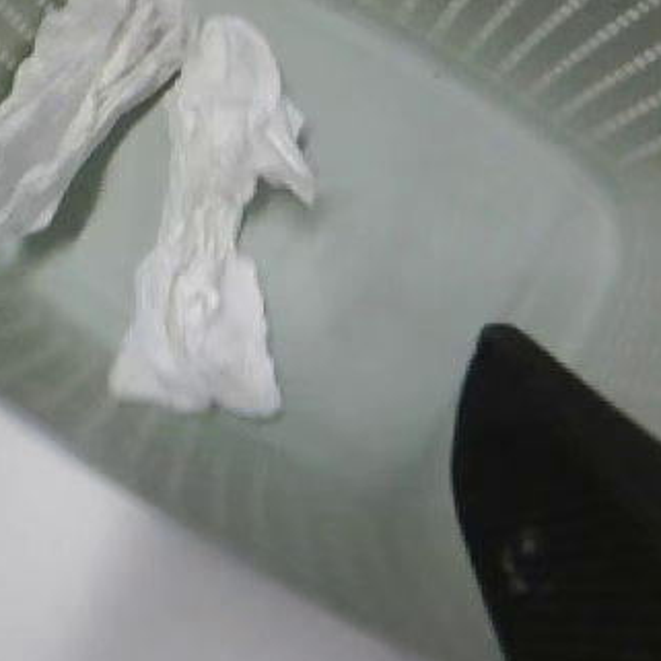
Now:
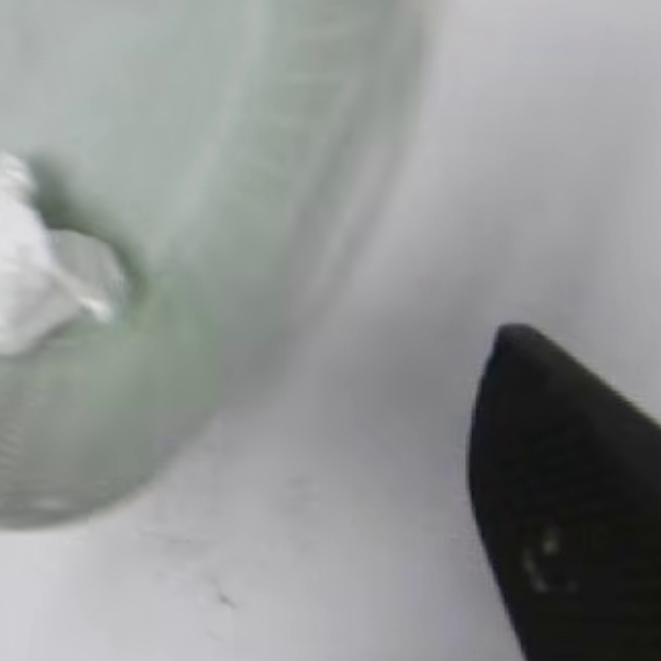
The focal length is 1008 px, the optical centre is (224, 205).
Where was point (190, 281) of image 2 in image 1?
hidden
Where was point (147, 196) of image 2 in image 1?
hidden
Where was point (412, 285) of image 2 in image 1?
out of view
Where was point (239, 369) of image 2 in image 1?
hidden
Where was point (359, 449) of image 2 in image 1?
out of view
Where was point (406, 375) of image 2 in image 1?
out of view
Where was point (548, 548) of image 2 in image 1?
on the gripper
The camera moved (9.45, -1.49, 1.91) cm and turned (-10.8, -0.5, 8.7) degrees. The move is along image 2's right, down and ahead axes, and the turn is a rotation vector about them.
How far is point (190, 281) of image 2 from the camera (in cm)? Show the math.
Match in image 1: hidden, so can't triangulate
Depth ~ 25.4 cm
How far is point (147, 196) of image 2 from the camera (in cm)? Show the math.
Match in image 1: hidden, so can't triangulate
Depth ~ 25.3 cm
